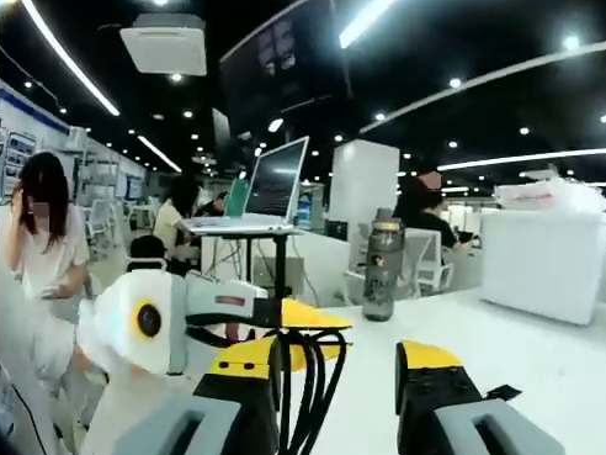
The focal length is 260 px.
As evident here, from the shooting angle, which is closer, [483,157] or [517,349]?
[517,349]

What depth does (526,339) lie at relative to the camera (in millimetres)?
337

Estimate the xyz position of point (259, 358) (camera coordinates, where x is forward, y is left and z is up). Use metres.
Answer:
(0.089, 0.018, -0.049)

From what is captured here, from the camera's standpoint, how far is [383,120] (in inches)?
154.39

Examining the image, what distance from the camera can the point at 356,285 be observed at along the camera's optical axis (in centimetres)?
159.6

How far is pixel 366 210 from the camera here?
481.8 cm

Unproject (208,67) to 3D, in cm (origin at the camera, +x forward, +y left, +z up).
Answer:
(237.4, 112.0, 173.9)

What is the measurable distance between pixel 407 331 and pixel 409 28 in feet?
9.24

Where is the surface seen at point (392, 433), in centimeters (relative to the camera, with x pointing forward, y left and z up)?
(19.3, -8.0, -21.3)

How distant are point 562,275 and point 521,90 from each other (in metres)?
3.38

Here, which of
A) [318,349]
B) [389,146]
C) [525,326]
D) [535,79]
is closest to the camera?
[318,349]

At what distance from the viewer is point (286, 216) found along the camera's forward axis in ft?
2.16

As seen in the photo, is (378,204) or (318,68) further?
(378,204)

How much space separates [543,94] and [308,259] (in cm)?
359.5

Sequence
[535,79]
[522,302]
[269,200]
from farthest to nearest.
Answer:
[535,79]
[269,200]
[522,302]

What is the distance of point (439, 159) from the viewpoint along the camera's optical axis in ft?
15.32

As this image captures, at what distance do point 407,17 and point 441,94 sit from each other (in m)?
1.23

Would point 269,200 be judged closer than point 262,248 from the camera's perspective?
Yes

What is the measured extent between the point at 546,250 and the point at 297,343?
621 mm

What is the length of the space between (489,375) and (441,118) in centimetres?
437.4

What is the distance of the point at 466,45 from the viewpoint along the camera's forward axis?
72.79 inches

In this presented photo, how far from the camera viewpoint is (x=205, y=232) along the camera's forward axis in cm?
54.3

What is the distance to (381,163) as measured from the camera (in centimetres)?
497.1
